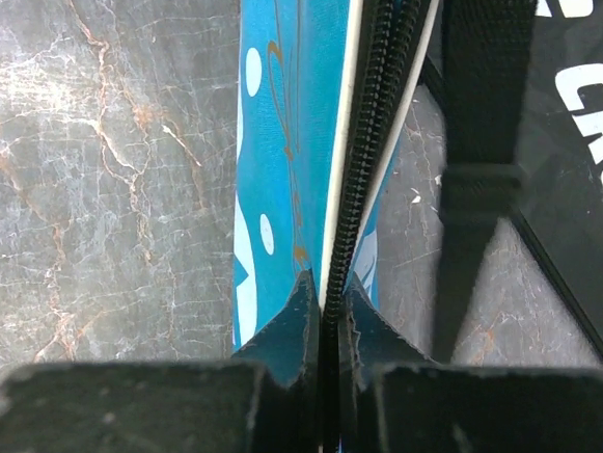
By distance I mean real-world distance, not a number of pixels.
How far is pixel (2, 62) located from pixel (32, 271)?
The distance is about 4.7 inches.
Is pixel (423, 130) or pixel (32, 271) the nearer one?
I'd say pixel (32, 271).
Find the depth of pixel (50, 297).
Somewhere near 10.7 inches.
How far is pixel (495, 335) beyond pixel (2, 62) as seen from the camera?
About 3.5 inches further away.
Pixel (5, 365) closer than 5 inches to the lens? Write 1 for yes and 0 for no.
0
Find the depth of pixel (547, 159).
Depth: 13.3 inches.
